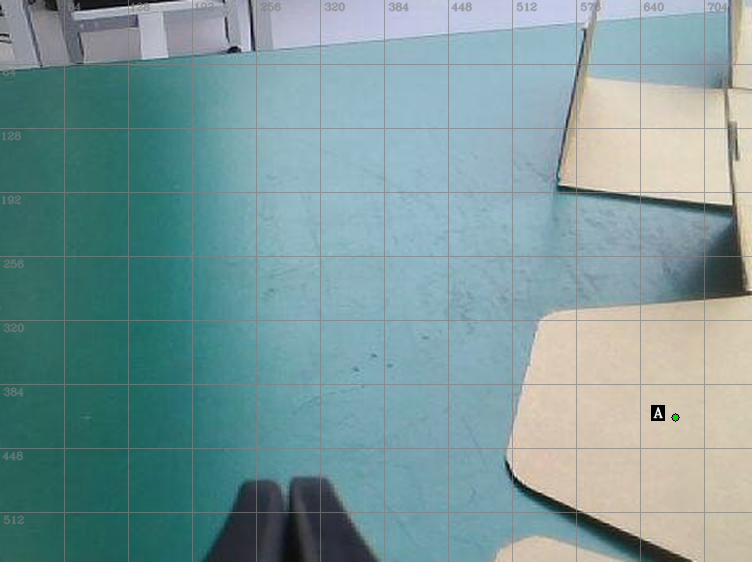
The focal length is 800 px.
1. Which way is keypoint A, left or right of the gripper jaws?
right
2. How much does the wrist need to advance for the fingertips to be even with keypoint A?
8.5 inches
